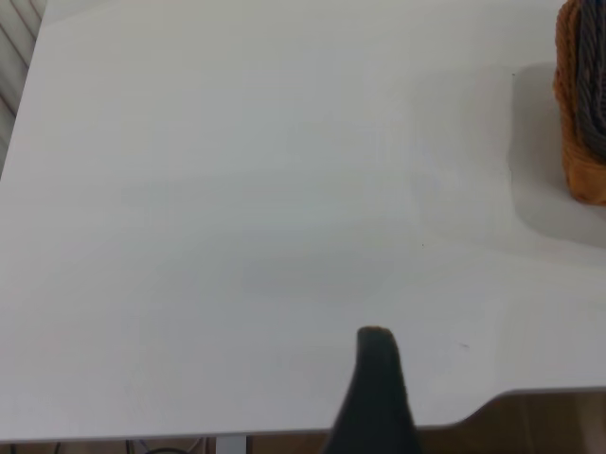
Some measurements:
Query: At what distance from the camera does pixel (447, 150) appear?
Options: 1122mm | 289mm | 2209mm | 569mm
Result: 569mm
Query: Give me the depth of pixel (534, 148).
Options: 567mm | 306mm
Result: 567mm
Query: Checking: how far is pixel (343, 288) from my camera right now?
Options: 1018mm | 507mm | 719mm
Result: 507mm
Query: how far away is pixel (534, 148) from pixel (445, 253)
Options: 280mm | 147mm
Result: 147mm
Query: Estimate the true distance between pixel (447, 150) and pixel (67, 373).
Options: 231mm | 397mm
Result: 397mm
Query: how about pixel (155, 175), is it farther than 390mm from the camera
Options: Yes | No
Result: Yes
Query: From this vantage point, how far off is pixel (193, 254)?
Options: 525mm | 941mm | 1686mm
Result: 525mm
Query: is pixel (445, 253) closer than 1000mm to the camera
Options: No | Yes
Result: Yes
